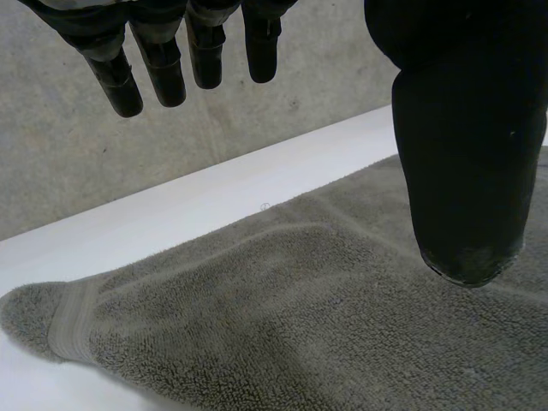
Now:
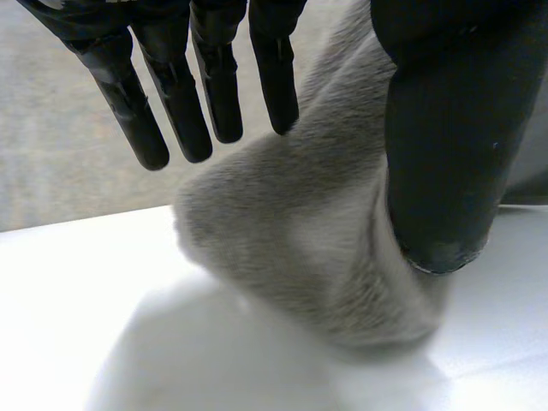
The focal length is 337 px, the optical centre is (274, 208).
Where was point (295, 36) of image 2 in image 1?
hidden
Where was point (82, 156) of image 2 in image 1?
[22, 170]
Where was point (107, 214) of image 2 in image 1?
[62, 218]
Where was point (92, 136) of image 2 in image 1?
[28, 150]
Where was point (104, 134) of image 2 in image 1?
[40, 146]
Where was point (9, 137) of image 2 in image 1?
out of view
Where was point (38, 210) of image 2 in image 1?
out of view
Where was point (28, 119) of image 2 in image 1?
out of view
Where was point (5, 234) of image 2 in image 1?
out of view
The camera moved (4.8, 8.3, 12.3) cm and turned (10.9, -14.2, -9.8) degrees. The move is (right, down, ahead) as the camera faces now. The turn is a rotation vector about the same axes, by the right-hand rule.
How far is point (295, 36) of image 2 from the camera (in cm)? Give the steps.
Match in image 1: hidden, so can't triangulate
Estimated depth ≈ 60.0 cm
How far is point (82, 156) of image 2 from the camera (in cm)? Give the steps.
Match in image 1: (22, 170)
Lens distortion: small
Corrected for the turn = (22, 170) rotated by (-10.9, 14.2, 9.8) degrees = (139, 205)
Parallax in x = 139 - 82 = 57 px
Pixels from centre = 139 - 274 = -135 px
Depth = (focal length * move right - pixels from centre * move ahead) / parallax = (337 * 4.8 - (-135) * 12.3) / 57 = (1617.6 - (-1660.5)) / 57 = 3278.1 / 57 = 57.5 cm
